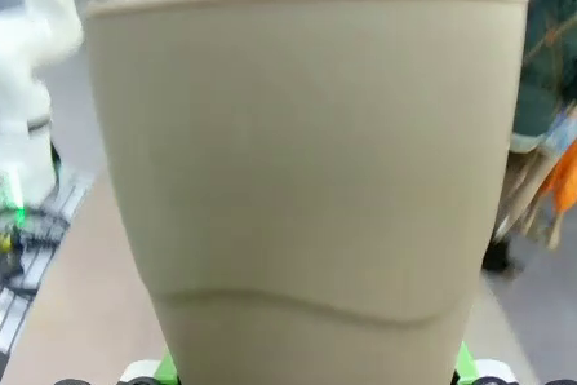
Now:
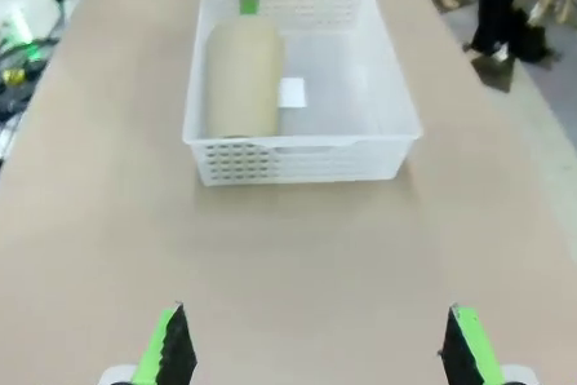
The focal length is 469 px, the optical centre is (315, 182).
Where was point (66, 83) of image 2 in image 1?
[67, 304]
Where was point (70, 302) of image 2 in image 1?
out of view
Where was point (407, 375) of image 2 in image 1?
out of view
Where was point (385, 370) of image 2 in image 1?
out of view
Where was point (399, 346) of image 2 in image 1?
out of view
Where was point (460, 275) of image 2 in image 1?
out of view
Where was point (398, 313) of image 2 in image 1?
out of view
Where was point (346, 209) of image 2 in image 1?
out of view
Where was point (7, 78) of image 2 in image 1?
out of view
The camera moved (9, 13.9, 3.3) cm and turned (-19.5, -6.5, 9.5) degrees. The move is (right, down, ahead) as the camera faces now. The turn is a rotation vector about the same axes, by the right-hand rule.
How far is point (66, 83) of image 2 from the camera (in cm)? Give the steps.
Match in image 1: (67, 304)
Lens distortion: too large to triangulate
Estimated depth ≈ 54.3 cm
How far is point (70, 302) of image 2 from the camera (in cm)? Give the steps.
Match in image 1: out of view, so can't triangulate
Estimated depth ≈ 35.7 cm
